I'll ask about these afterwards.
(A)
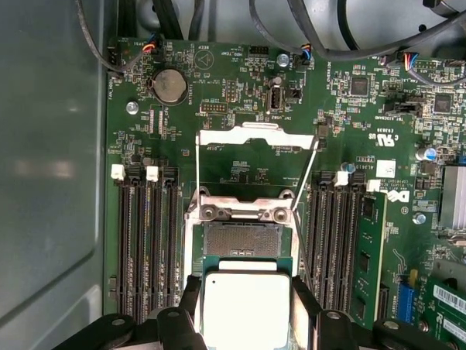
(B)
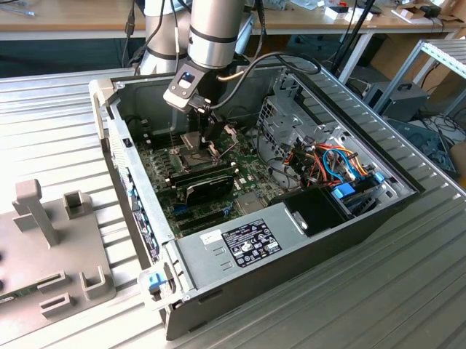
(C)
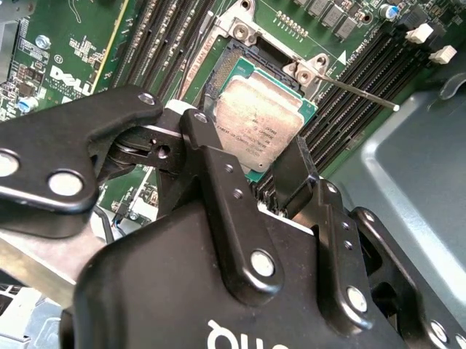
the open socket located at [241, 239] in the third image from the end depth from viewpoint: 201 mm.
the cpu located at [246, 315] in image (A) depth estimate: 145 mm.
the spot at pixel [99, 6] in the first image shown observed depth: 182 mm.
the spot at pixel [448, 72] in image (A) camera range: 208 mm.
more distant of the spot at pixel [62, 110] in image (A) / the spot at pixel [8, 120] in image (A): The spot at pixel [62, 110] in image (A).
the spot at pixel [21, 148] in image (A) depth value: 115 mm.
